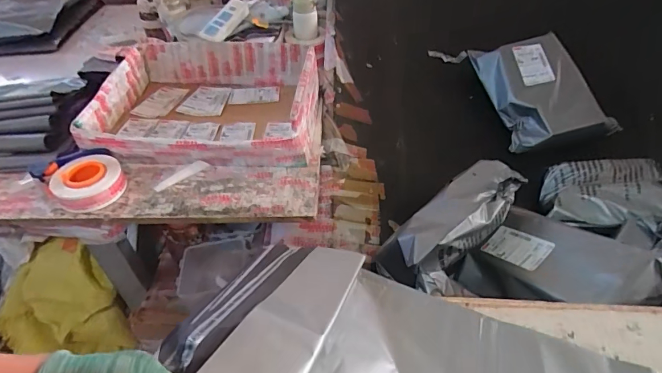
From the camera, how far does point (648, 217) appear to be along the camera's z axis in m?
0.851

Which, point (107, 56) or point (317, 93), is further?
point (107, 56)

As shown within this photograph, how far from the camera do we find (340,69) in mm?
1063

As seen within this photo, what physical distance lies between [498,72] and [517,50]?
0.068 metres

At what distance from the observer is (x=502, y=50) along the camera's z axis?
3.554ft

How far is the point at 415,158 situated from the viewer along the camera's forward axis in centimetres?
98.7

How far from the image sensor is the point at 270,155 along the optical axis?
2.756 ft

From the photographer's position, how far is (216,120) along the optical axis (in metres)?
0.983

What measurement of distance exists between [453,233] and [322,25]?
27.85 inches

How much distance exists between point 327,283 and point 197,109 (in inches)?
25.83

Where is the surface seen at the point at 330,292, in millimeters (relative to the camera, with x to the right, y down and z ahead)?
(-1, 139, 530)

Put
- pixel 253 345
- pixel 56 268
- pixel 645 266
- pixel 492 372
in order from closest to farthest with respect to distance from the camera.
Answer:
pixel 253 345 < pixel 492 372 < pixel 645 266 < pixel 56 268

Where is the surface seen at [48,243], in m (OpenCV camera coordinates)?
(-0.723, 0.146, 1.038)

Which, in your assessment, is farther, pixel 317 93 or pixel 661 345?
pixel 317 93

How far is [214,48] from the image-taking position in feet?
3.434

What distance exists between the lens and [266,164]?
0.866m

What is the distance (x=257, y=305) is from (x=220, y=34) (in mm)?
821

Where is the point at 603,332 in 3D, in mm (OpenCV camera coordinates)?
(401, 215, 597)

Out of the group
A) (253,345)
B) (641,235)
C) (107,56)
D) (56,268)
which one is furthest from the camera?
(107,56)

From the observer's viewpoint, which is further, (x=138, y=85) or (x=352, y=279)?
(x=138, y=85)

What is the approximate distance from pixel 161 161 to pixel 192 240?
0.753ft

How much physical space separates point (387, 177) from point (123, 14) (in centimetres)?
98.7

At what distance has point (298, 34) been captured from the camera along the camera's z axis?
1.138 meters
